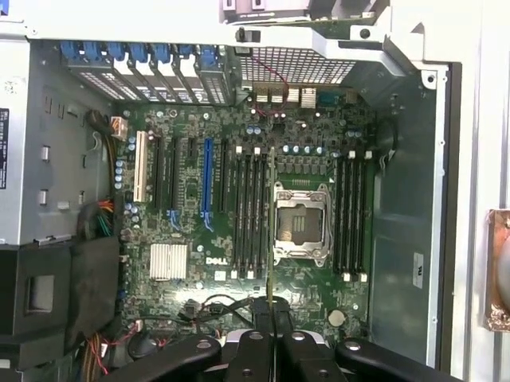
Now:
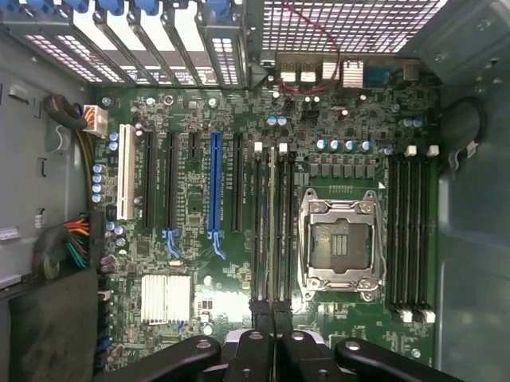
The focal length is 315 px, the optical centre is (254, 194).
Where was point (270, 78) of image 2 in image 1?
[249, 99]
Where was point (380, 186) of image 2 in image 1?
[330, 181]
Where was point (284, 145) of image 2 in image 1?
[258, 149]
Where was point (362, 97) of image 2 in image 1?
[317, 114]
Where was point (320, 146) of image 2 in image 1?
[285, 150]
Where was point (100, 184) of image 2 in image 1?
[121, 175]
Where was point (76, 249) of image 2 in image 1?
[105, 221]
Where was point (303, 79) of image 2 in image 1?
[273, 100]
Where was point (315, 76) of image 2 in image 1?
[282, 98]
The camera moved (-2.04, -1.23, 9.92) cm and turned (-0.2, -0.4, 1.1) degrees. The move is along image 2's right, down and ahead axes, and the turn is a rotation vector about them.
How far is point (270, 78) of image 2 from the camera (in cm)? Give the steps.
In image 1: (249, 99)
Lens distortion: small
Without the rotation = (249, 99) rotated by (0.2, 0.4, -1.1) degrees = (249, 98)
Disparity in x = 249 - 270 = -21 px
Pixels from centre = 249 - 254 = -5 px
Depth = (focal length * move right - pixels from centre * move ahead) / disparity = (315 * (-2.04) - (-5) * 9.92) / (-21) = (-642.6 - (-49.6)) / (-21) = -593 / (-21) = 28.2 cm
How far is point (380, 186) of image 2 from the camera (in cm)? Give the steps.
In image 1: (330, 181)
Lens distortion: small
Without the rotation = (330, 181) rotated by (0.2, 0.4, -1.1) degrees = (332, 178)
Disparity in x = 332 - 380 = -48 px
Pixels from centre = 332 - 254 = 78 px
Depth = (focal length * move right - pixels from centre * move ahead) / disparity = (315 * (-2.04) - 78 * 9.92) / (-48) = (-642.6 - 773.76) / (-48) = -1416.36 / (-48) = 29.5 cm
